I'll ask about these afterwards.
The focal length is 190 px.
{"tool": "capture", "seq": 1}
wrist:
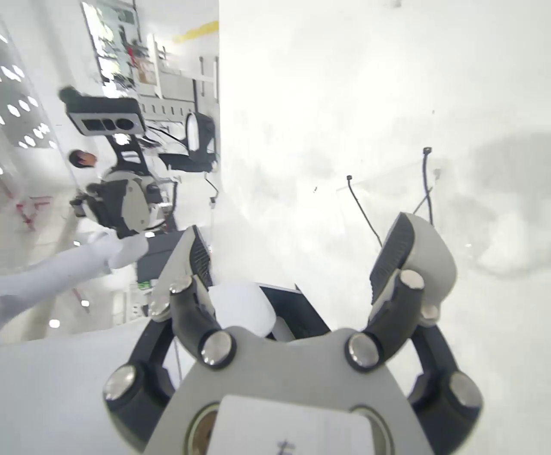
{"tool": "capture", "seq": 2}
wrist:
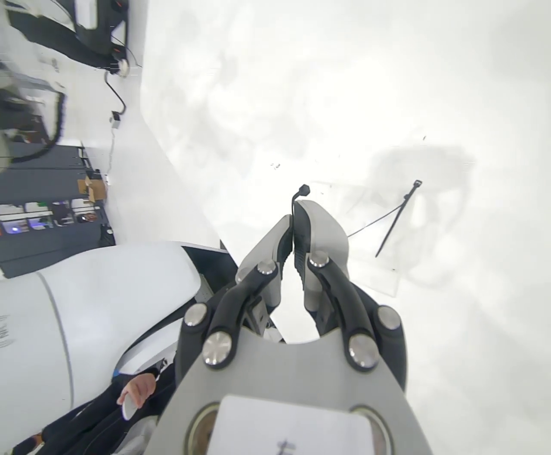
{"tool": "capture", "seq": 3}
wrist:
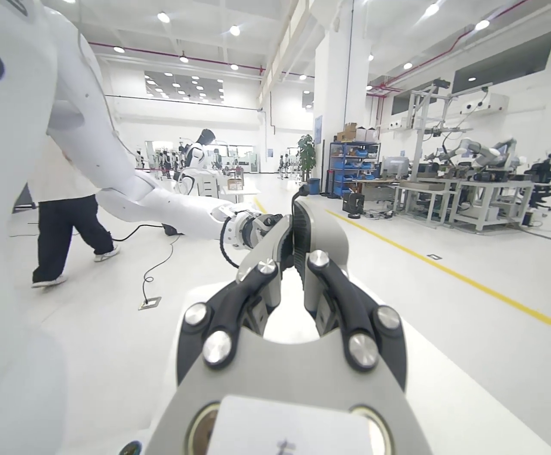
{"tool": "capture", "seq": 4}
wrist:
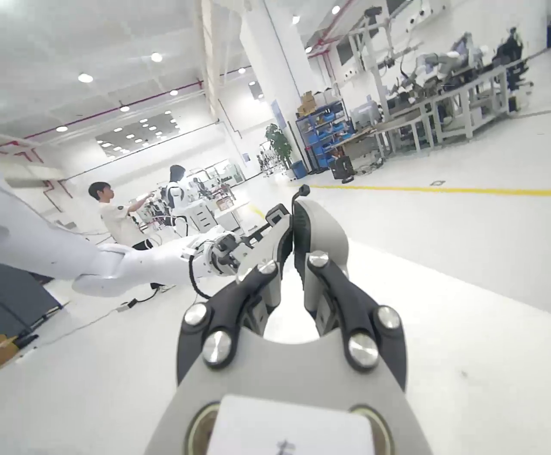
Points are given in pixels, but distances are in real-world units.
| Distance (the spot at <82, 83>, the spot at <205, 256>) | 290 in. |
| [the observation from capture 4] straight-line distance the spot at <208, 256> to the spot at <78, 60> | 269 in. |
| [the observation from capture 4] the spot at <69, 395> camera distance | 63 in. |
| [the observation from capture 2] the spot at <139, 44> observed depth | 73 in. |
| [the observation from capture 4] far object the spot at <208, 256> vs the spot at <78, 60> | The spot at <78, 60>. |
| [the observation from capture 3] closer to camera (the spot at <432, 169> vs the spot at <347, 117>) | The spot at <432, 169>. |
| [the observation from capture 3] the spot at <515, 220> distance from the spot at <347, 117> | 142 in. |
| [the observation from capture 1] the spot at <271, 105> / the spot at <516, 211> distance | 14 in. |
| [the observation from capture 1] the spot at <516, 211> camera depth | 5 in. |
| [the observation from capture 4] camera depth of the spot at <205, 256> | 14 in. |
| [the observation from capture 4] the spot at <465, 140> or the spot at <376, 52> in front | The spot at <465, 140>. |
